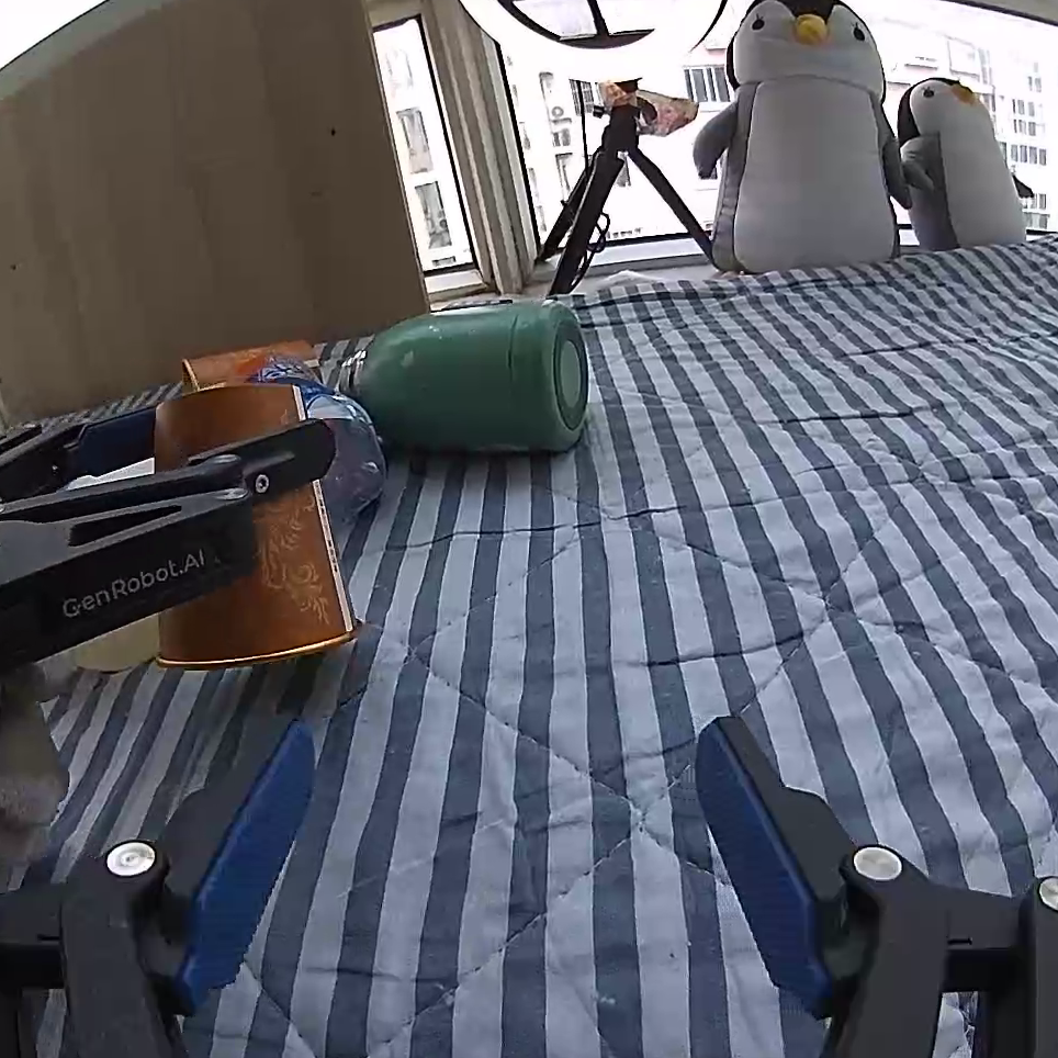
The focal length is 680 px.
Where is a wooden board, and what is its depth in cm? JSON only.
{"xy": [197, 189], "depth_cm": 54.2}
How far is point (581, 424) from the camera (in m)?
0.350
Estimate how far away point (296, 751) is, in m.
0.105
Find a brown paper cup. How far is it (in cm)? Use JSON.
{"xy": [281, 610], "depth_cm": 19.5}
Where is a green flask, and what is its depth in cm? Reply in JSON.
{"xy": [483, 378], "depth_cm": 31.3}
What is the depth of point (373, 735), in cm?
21.0
